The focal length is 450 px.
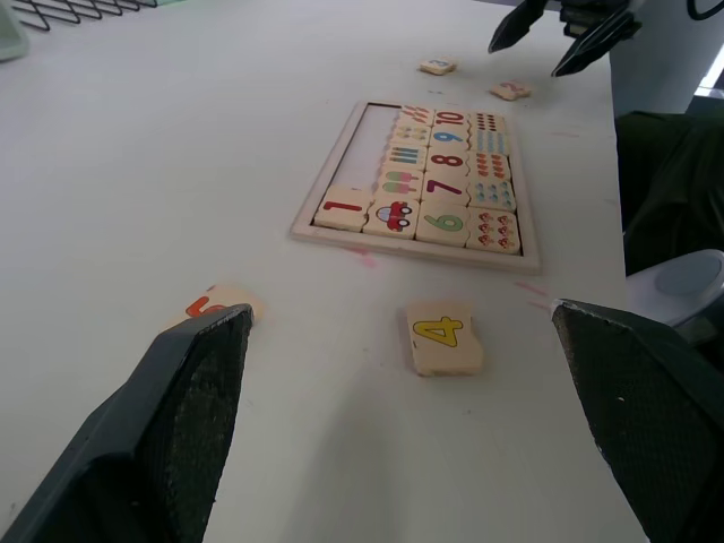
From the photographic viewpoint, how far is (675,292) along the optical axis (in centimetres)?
41.6

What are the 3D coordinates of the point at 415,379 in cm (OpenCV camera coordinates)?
(2.1, 4.4, 17.7)

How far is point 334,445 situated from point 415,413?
0.032 meters

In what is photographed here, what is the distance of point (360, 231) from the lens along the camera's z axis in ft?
0.807

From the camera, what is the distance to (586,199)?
28.5 centimetres

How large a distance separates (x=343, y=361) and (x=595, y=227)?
6.99 inches

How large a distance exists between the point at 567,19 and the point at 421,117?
0.201 m

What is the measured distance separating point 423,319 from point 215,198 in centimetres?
15.2

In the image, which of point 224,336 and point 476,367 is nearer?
point 224,336

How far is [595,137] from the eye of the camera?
0.356m

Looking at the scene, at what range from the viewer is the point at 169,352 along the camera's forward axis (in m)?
0.069

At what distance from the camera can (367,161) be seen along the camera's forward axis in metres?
0.307

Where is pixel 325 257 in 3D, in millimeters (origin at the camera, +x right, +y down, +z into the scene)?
(-20, -7, 232)

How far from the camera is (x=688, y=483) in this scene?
62 mm

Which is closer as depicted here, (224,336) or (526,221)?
(224,336)

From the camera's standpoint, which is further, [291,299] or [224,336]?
[291,299]

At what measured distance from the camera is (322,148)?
0.323 metres

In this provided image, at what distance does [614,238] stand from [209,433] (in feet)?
0.829

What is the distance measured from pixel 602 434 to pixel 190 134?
33.1 centimetres

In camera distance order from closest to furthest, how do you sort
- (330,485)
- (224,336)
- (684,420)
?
(684,420), (224,336), (330,485)

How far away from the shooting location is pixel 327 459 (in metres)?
0.151

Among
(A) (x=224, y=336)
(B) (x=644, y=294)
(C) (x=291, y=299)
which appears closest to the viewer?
(A) (x=224, y=336)

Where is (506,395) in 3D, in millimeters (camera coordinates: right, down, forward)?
(56, 49, 173)
